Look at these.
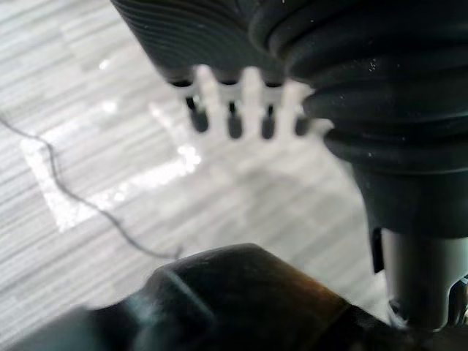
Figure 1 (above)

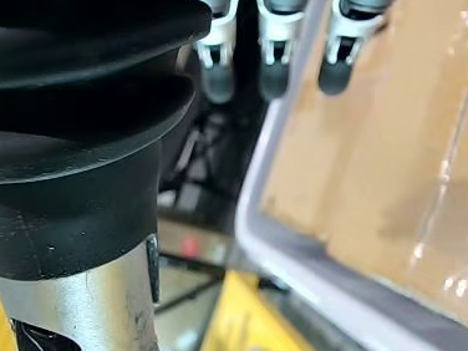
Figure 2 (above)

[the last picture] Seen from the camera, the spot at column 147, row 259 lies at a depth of 76 mm.
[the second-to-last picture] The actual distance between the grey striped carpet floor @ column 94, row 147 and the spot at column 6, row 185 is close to 224 mm.
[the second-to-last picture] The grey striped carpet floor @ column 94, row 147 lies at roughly 582 mm from the camera.
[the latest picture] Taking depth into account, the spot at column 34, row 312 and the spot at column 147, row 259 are 21 mm apart.
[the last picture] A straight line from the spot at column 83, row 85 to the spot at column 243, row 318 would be 858 mm long.
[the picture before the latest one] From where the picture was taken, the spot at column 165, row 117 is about 620 mm away.
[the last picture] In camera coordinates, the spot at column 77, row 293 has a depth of 67 mm.
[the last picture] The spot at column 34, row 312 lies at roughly 66 mm from the camera.
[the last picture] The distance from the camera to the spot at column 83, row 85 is 54 mm.
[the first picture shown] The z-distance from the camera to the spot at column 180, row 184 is 570 mm.
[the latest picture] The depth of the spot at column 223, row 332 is 897 mm.
